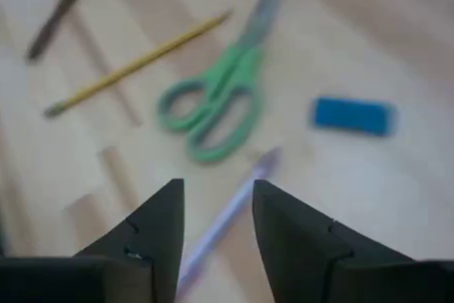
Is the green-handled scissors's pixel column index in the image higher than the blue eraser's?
No
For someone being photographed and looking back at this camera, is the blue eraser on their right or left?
Left
